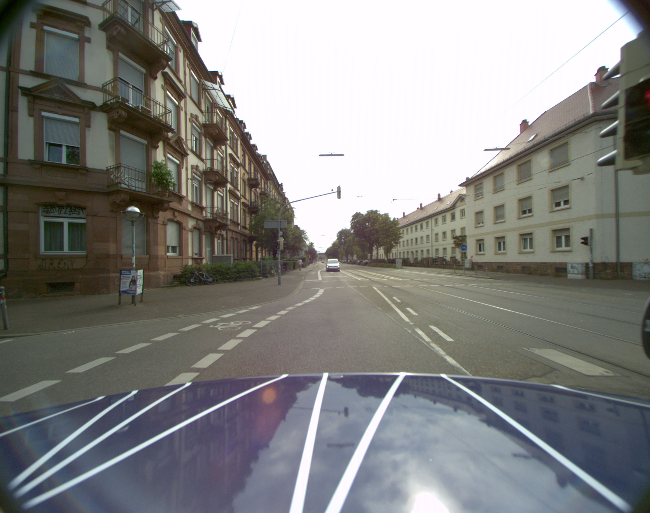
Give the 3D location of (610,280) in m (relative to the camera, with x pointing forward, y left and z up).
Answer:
(13.92, -17.35, -1.32)

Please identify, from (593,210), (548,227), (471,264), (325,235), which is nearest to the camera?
(593,210)

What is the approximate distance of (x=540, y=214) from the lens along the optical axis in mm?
17899

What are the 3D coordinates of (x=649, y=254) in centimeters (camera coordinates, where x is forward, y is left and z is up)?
(1370, -1937, 30)

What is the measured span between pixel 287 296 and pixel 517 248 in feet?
68.5

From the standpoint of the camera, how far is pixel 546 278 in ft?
53.9

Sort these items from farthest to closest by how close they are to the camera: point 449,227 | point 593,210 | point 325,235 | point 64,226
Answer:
1. point 325,235
2. point 449,227
3. point 593,210
4. point 64,226

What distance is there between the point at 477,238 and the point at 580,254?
9.99m

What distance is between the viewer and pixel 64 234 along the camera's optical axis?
31.6 feet

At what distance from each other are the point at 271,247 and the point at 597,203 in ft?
83.6

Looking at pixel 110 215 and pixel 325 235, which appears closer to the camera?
pixel 110 215

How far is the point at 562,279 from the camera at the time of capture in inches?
617

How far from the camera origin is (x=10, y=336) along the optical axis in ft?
17.5

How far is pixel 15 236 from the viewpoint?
8834mm

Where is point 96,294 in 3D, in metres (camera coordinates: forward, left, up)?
(9.77, 9.85, -1.51)

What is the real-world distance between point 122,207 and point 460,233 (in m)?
41.4

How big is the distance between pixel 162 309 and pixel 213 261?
1145 centimetres

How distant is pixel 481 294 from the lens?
10.1 m

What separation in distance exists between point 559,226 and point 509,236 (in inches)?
167

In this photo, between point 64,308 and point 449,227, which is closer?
point 64,308

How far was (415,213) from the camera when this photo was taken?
204ft

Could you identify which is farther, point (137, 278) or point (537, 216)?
point (537, 216)

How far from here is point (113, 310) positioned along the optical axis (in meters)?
7.76
